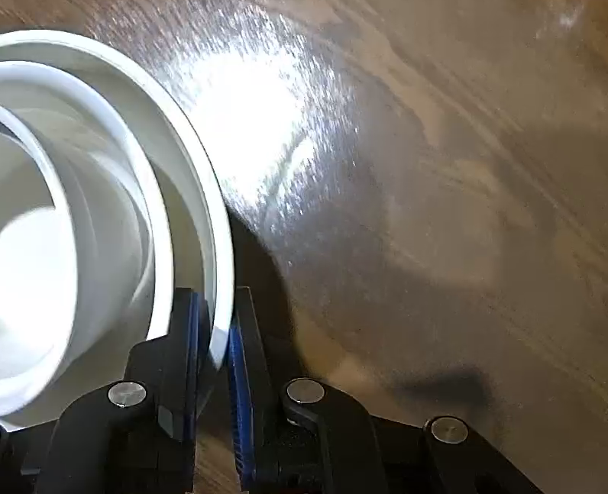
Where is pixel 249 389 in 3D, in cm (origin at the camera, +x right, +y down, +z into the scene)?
(-0.9, 2.6, 8.4)

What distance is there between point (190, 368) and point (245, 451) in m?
0.023

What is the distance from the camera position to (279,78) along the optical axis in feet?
0.633

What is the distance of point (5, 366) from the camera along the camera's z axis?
11.1 cm

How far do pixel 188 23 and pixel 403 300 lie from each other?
6.09 inches

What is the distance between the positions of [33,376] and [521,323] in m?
0.183

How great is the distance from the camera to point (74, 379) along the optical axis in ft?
0.355

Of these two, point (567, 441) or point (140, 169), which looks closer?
point (140, 169)

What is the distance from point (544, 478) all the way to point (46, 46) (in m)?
0.265

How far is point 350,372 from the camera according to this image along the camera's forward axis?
188mm

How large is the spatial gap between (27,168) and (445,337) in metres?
0.169

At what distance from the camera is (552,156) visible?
19.2 cm

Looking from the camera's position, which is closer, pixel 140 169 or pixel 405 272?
pixel 140 169

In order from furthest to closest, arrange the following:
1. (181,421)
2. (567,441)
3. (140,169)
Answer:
(567,441)
(140,169)
(181,421)

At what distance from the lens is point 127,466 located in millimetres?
67

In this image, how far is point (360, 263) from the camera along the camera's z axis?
19.0cm

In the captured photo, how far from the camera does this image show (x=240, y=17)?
7.63 inches

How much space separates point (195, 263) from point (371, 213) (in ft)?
0.316

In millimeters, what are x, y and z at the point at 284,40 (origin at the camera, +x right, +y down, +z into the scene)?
(-6, -90, 193)

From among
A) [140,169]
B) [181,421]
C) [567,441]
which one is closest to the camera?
[181,421]

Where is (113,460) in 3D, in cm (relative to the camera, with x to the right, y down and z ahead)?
(-2.8, 3.5, 6.4)

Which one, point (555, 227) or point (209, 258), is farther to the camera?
point (555, 227)

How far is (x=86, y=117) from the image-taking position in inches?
4.23
